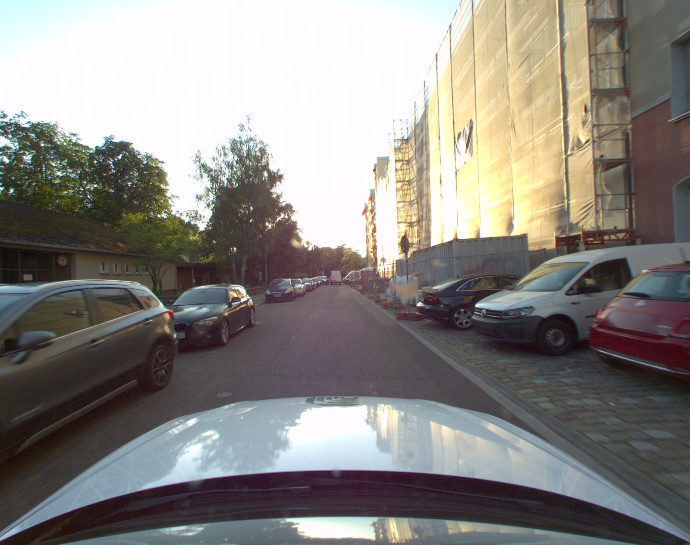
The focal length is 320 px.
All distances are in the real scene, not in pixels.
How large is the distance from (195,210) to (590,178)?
2559 cm

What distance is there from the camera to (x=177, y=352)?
4.93 m

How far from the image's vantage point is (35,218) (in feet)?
61.1

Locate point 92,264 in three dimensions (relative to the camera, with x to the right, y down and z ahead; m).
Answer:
(-15.50, -0.50, 18.98)

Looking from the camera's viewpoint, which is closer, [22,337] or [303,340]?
[22,337]

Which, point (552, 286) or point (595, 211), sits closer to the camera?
point (552, 286)

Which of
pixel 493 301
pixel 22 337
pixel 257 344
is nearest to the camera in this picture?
pixel 22 337

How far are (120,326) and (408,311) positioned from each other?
1004cm

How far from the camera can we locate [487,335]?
630 cm

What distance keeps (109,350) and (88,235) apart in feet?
76.9

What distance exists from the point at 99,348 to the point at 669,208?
42.3 ft

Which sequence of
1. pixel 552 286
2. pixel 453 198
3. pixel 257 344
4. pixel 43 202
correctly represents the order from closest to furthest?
pixel 552 286
pixel 257 344
pixel 453 198
pixel 43 202

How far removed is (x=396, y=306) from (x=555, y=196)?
268 inches

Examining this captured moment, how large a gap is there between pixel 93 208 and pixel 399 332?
3178cm

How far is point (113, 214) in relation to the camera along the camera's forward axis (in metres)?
27.2

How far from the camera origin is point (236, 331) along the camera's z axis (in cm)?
824

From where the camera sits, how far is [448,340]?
7.32 meters

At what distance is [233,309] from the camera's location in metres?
8.20

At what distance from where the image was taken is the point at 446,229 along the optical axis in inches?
859

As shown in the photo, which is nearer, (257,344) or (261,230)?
(257,344)

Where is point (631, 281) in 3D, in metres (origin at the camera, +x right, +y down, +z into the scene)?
(3.89, 0.12, 4.65)

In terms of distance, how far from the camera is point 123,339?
3.60 metres

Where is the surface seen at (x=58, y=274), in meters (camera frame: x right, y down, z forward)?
(-16.37, 0.11, 17.58)
